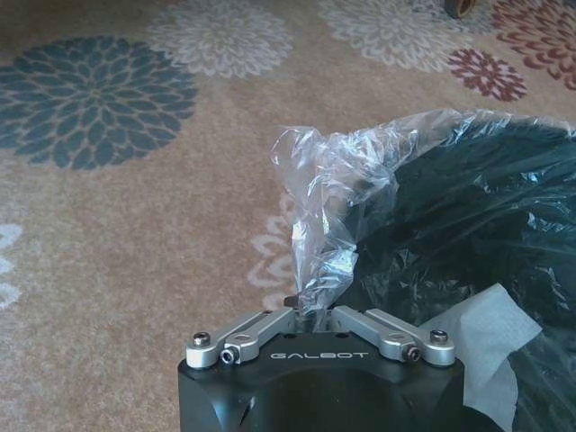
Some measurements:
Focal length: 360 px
(1) Depth comparison between the spot at <409, 56> and the spot at <52, 173>: which is farther?
Solution: spot at <409, 56>
(2) What's the distance between the spot at <246, 112> and the spot at <85, 319>, in centimeters? Just the number.
Solution: 46
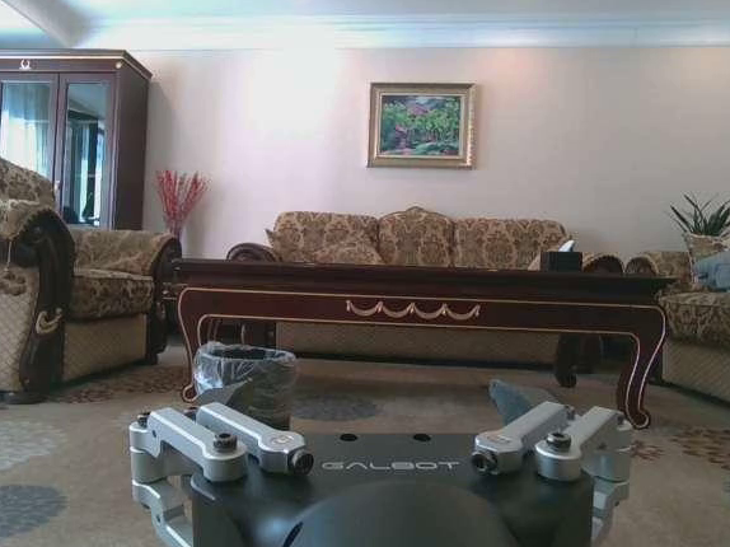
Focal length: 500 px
(3) Depth comparison between the spot at <641, 201> and the spot at <232, 374>: which is farther?
Solution: spot at <641, 201>
(4) What's the distance between the spot at <232, 374> and the spot at <263, 138>, in centimeters? Just the number.
Solution: 315
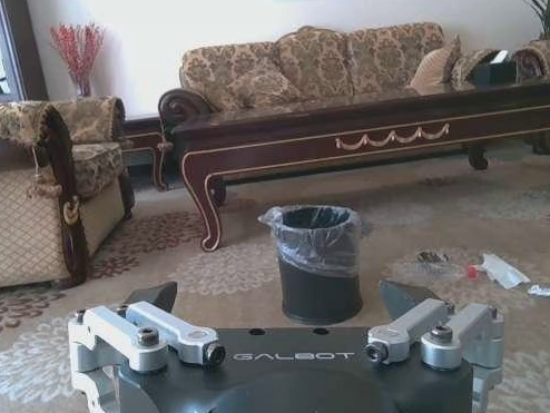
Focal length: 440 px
(5) Depth comparison between the spot at <371, 163> and the red cap at pixel <472, 272>: which is farther?
Solution: spot at <371, 163>
(6) What's the distance between the small white scrap at pixel <543, 292> and the red cap at pixel <472, 272>, in centimeters? Just the number.
Solution: 18
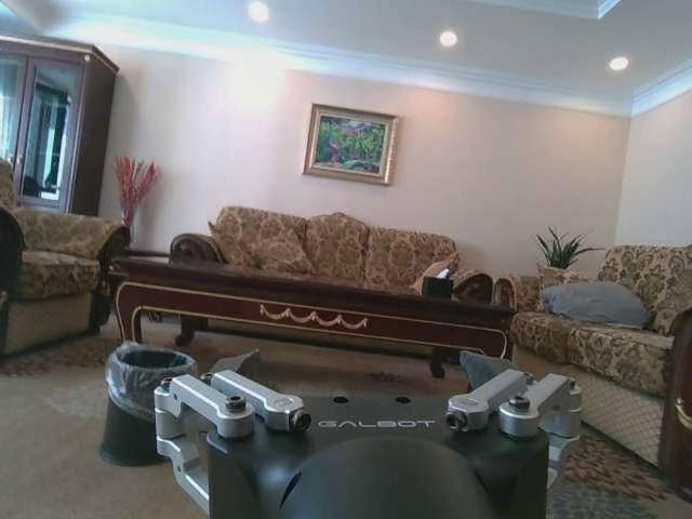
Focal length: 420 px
(7) Depth comparison between the dark glossy table at pixel <315, 308> and the spot at <31, 462>: which is farther?
Solution: dark glossy table at pixel <315, 308>
(8) What's the distance between the dark glossy table at pixel <315, 308> and the spot at <428, 155>, in centimeters? Just the number.
Solution: 258
